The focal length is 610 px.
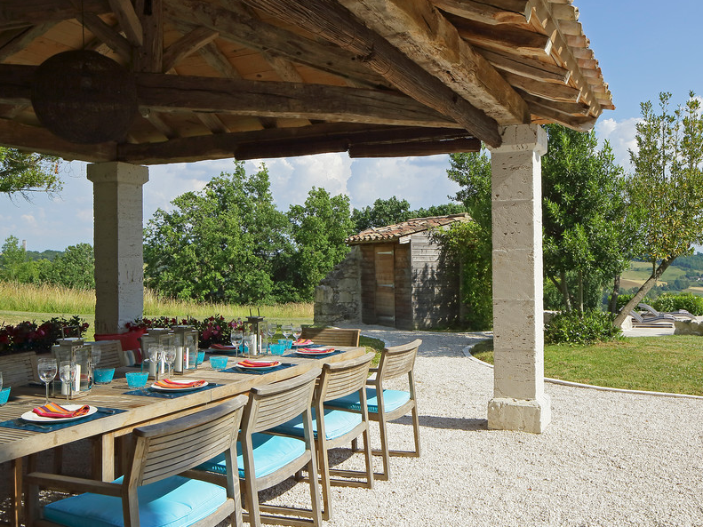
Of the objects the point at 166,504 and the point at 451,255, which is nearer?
the point at 166,504

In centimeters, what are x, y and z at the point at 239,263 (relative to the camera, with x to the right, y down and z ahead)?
(-421, 0, 2289)

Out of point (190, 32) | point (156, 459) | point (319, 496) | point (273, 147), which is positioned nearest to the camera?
point (156, 459)

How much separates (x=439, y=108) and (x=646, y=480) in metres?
2.59

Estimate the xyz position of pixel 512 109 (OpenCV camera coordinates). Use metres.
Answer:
(1.11, -1.06, 4.22)

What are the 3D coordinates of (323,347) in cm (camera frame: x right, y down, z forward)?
(-20, 58, 424)

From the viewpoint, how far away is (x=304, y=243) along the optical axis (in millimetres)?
25099

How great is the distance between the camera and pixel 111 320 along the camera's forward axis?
6.23 m

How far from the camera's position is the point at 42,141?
5549 mm

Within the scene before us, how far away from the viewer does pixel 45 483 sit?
209 cm

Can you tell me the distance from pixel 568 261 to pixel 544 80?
651 cm

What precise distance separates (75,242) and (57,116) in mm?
25829

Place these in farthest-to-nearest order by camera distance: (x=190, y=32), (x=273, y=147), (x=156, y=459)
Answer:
(x=273, y=147)
(x=190, y=32)
(x=156, y=459)

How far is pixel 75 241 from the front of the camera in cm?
2655

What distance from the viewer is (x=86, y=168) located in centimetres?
633

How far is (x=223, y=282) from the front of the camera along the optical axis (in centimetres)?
2264

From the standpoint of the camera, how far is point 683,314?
1423 centimetres

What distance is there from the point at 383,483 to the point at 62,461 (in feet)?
6.45

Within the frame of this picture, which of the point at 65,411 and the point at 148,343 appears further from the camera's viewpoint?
the point at 148,343

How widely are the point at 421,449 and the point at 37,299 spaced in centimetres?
1177

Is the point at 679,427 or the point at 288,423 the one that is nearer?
the point at 288,423

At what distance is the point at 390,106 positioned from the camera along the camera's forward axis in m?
4.08

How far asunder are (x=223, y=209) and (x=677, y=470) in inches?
870
